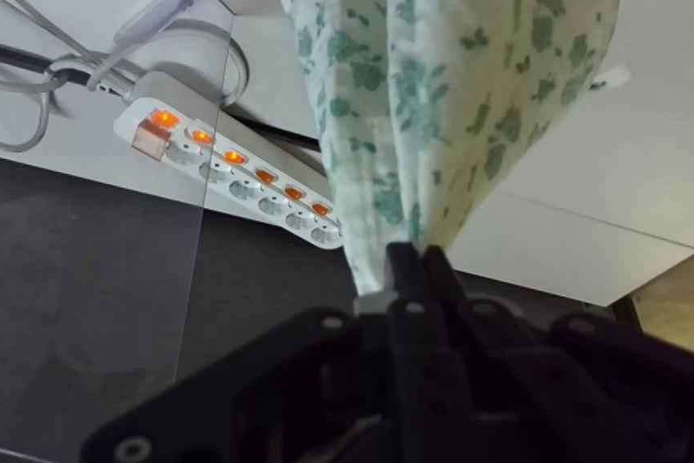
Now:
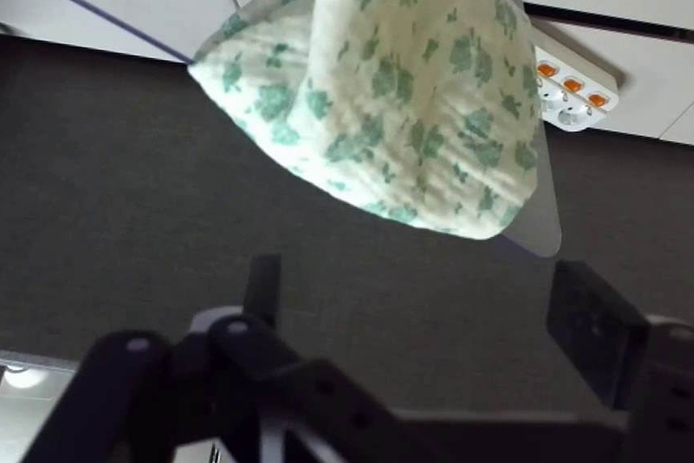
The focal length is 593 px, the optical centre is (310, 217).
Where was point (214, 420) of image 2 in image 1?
on the gripper
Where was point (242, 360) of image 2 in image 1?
on the gripper
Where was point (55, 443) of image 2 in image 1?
on the gripper
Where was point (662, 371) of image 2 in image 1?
on the gripper
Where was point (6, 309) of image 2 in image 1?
out of view
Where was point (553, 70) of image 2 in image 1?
[300, 193]
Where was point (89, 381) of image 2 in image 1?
on the gripper
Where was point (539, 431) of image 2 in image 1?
on the gripper
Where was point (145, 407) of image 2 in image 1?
on the gripper
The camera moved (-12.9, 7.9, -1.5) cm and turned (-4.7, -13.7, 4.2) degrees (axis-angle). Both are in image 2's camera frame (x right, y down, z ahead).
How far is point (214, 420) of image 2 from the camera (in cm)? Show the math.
In image 1: it moves with the camera, so can't triangulate
Depth ≈ 11.7 cm
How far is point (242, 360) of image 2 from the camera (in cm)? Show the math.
In image 1: it moves with the camera, so can't triangulate
Depth ≈ 10.8 cm
